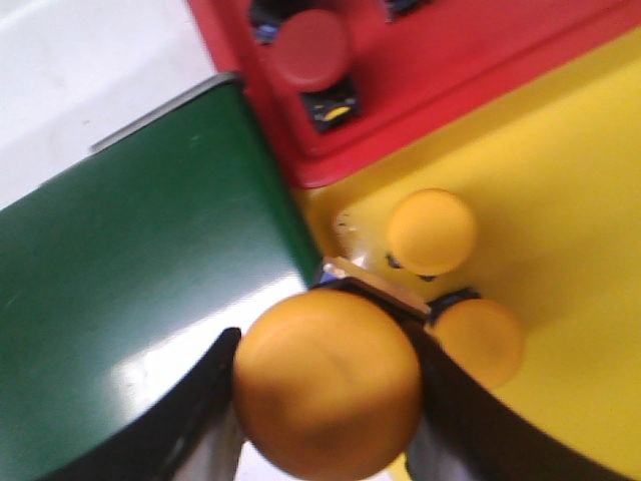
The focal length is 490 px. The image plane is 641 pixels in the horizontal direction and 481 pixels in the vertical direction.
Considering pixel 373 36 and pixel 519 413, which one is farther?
pixel 373 36

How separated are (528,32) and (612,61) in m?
0.05

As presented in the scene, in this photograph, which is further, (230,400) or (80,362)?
(80,362)

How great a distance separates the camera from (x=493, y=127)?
288mm

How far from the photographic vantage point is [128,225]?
24.2cm

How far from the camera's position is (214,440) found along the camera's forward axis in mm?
86

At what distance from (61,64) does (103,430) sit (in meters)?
0.24

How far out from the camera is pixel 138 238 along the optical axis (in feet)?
0.79

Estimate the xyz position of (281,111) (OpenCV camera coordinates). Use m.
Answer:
(-0.022, -0.073, 0.305)

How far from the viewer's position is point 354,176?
271mm

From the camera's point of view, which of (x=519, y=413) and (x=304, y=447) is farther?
(x=519, y=413)

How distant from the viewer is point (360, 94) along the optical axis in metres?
0.30

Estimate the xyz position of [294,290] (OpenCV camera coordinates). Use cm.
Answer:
(-1.0, 2.8, 22.8)

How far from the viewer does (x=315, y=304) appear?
96 millimetres

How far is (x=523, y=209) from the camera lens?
0.932 feet

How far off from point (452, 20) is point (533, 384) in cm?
21.5

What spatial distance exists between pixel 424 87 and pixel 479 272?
0.11m

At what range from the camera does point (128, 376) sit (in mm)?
236

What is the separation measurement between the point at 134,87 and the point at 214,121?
0.12 metres

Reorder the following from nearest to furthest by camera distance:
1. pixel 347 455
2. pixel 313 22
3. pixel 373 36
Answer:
pixel 347 455, pixel 313 22, pixel 373 36

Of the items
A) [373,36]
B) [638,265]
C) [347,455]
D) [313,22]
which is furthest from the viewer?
[373,36]

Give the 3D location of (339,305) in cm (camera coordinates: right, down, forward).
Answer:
(0.4, 1.5, 9.5)

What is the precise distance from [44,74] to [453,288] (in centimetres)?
30.0
